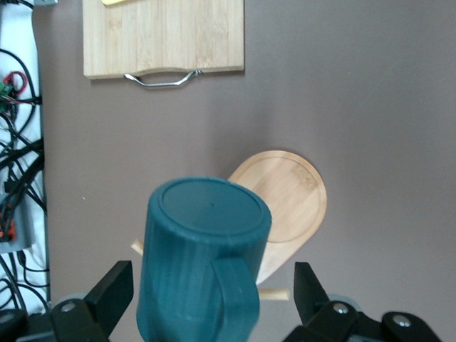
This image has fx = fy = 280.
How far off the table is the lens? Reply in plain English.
The lens's height over the table is 0.40m.

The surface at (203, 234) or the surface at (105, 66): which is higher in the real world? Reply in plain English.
Of the surface at (203, 234) and the surface at (105, 66), the surface at (203, 234) is higher.

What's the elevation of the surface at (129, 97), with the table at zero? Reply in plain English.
The surface at (129, 97) is 0.00m above the table.

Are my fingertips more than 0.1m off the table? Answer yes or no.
yes

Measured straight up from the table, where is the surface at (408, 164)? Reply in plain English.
Relative to the table, the height of the surface at (408, 164) is 0.00m.

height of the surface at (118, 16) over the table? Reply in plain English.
Relative to the table, the height of the surface at (118, 16) is 0.02m.

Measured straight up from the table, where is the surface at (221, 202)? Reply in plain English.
Measured up from the table, the surface at (221, 202) is at 0.23m.

